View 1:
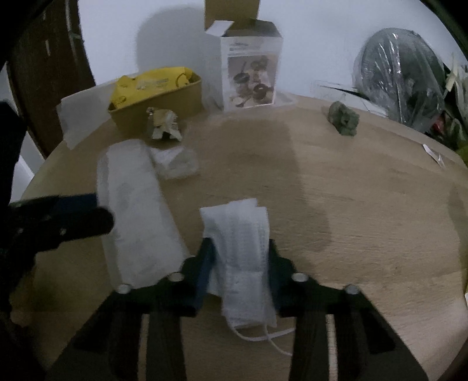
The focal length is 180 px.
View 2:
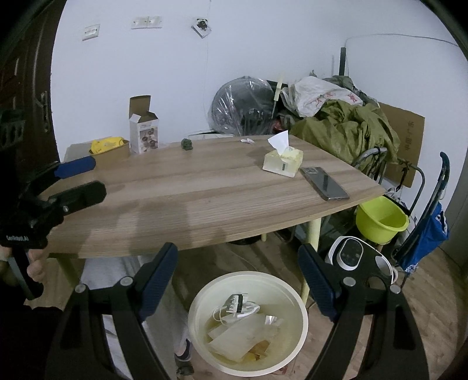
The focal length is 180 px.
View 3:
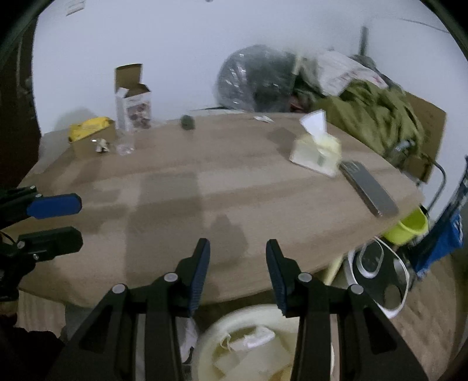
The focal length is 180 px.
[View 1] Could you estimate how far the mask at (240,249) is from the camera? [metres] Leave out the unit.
0.108
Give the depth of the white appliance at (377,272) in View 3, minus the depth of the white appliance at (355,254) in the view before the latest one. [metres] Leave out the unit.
-0.160
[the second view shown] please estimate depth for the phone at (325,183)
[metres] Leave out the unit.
0.421
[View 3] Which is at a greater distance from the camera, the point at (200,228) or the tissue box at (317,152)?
tissue box at (317,152)
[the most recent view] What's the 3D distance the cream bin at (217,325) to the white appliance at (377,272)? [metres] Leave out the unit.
0.669
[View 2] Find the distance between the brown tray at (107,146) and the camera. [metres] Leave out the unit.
0.501
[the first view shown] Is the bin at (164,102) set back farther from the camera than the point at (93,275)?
Yes
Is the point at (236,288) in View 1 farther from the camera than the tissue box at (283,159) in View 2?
No
